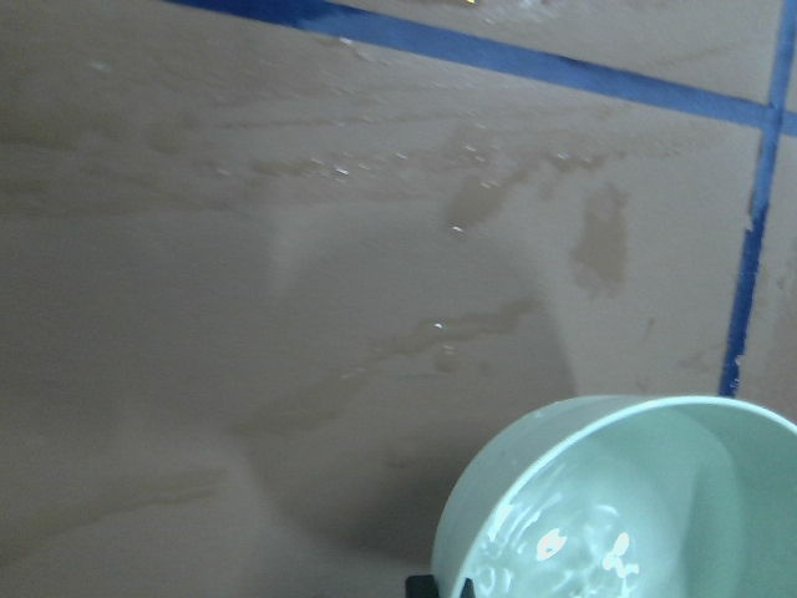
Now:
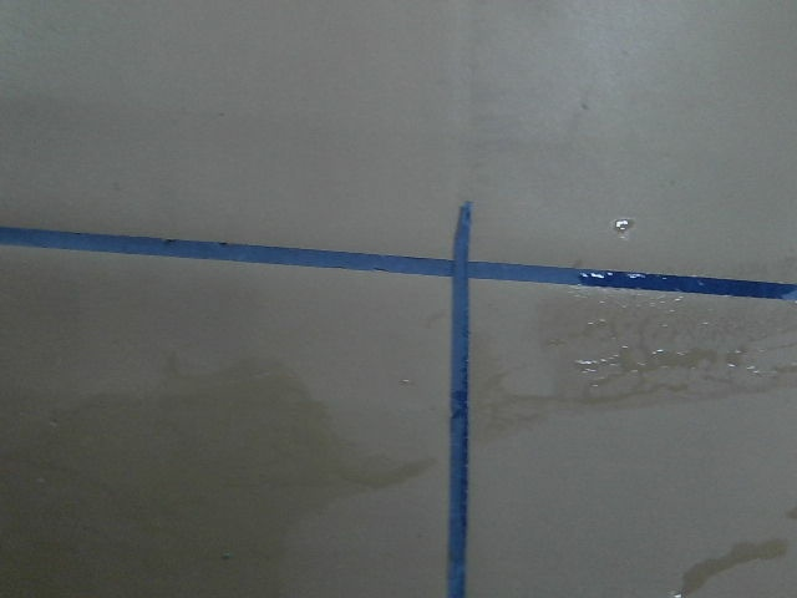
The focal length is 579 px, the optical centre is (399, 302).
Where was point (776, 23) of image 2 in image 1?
out of view
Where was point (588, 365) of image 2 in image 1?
out of view
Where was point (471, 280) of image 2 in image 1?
out of view
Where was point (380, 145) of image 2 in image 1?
out of view
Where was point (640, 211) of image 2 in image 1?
out of view
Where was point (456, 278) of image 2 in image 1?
out of view
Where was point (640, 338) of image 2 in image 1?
out of view
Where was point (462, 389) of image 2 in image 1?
out of view
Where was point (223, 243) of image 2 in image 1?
out of view
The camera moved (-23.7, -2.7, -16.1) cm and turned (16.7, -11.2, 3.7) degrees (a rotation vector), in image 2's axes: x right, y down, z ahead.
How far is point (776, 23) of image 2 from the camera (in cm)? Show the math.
Match in image 1: out of view, so can't triangulate
Estimated depth ≈ 39.3 cm
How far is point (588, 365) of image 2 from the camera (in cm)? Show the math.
Match in image 1: out of view, so can't triangulate
Estimated depth ≈ 33.7 cm
